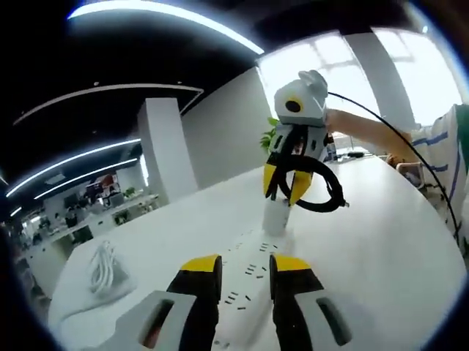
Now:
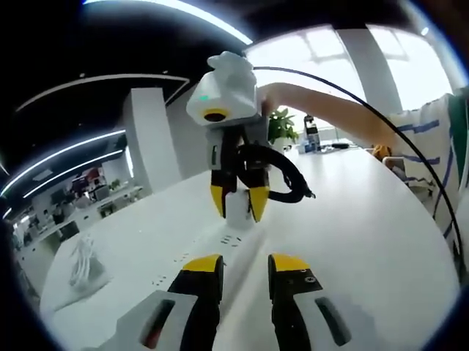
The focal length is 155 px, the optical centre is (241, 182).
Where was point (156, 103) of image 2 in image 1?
[171, 113]
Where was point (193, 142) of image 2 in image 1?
[208, 152]
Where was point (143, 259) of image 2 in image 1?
[174, 268]
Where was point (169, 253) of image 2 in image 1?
hidden
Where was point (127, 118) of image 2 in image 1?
[142, 127]
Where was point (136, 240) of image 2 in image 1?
[163, 249]
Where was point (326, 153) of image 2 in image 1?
[342, 163]
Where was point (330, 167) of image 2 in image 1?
[347, 176]
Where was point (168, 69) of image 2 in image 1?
[181, 80]
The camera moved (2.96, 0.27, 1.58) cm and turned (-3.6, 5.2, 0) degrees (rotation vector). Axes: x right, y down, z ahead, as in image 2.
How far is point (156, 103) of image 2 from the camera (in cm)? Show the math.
Same point in image 1: (171, 113)
Lens distortion: too large to triangulate
Estimated depth ~ 224.0 cm
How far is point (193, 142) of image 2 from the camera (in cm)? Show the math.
Same point in image 1: (208, 152)
Lens distortion: small
Without the rotation = (208, 152) rotated by (3.6, -5.2, 0) degrees = (192, 141)
Parallax in x = 192 - 193 = -1 px, too small to triangulate
Estimated depth ~ 312.3 cm
